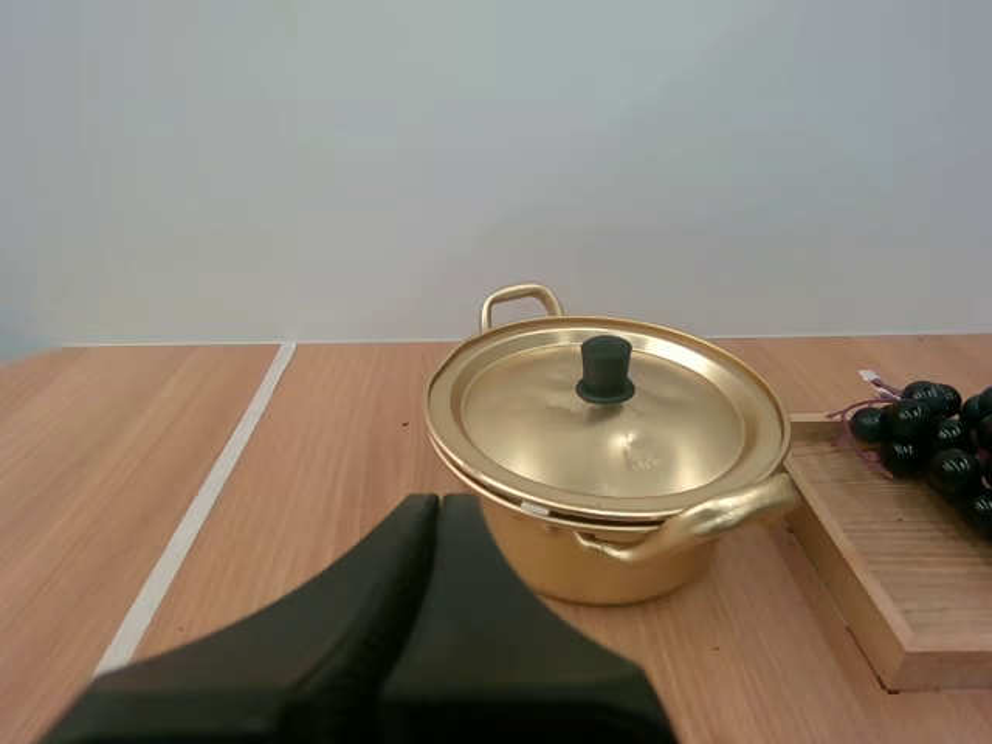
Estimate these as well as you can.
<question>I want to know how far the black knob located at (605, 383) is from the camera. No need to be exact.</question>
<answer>Approx. 28 cm</answer>
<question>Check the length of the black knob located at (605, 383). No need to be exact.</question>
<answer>Approx. 3 cm</answer>
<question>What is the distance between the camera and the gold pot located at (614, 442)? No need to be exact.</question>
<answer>Approx. 26 cm</answer>
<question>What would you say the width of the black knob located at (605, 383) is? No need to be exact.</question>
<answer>Approx. 2 cm</answer>
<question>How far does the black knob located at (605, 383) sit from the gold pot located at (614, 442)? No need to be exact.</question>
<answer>Approx. 3 cm</answer>
